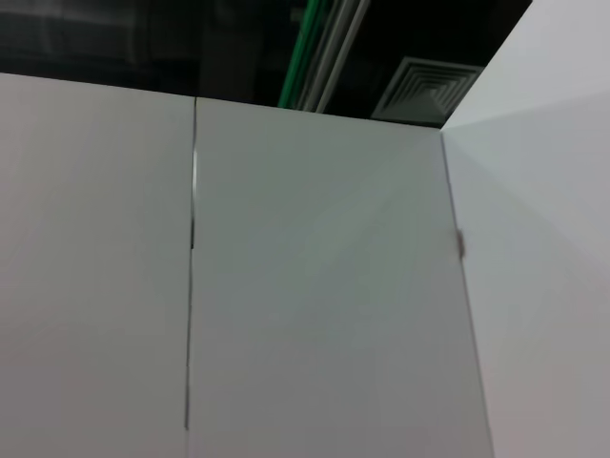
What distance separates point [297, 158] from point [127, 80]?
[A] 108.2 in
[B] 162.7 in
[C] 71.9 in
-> [A]
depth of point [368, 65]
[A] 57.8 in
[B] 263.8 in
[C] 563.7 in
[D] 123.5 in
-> [D]
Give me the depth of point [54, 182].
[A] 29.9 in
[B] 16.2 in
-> [A]
